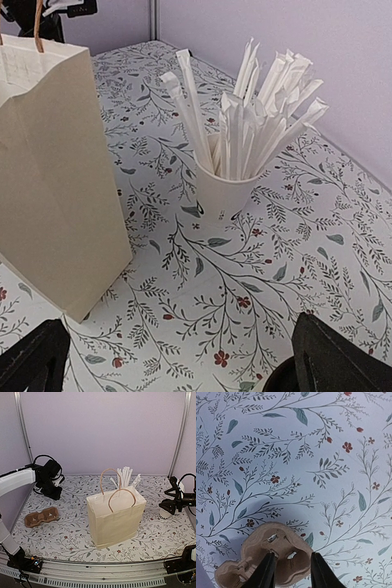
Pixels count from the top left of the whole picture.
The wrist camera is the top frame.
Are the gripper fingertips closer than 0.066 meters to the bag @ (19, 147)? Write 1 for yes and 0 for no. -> 0
